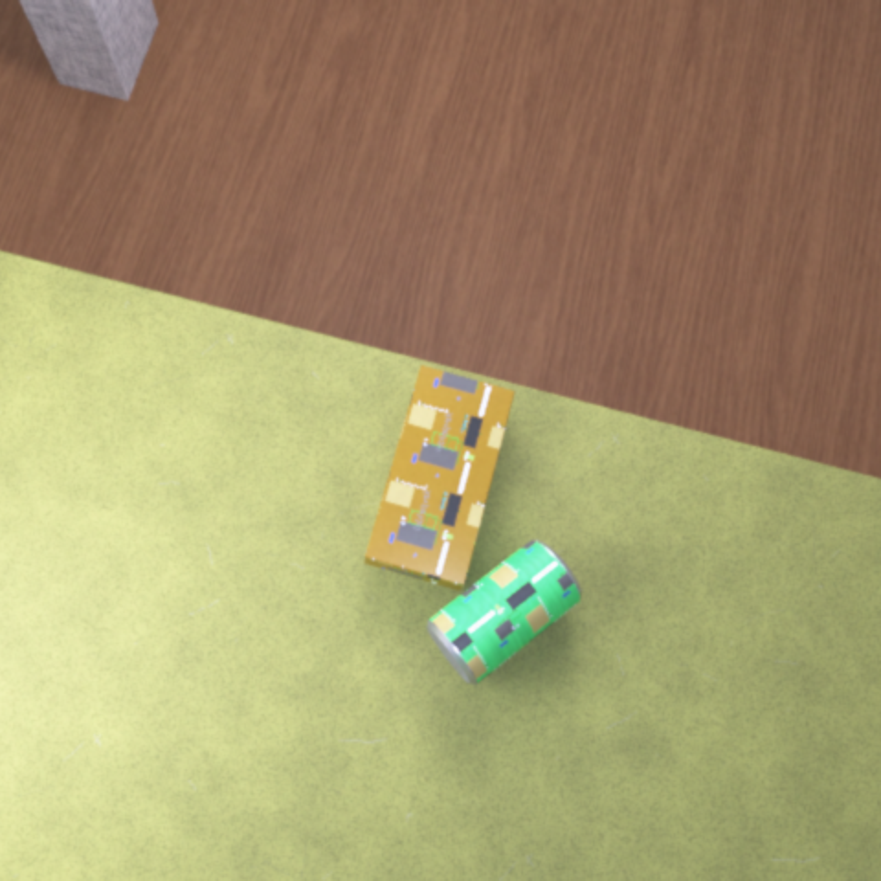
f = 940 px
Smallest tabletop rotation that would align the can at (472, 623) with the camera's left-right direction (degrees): 38
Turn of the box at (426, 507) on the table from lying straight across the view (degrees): 75
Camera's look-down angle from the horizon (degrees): 74
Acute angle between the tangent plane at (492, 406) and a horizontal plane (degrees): 0
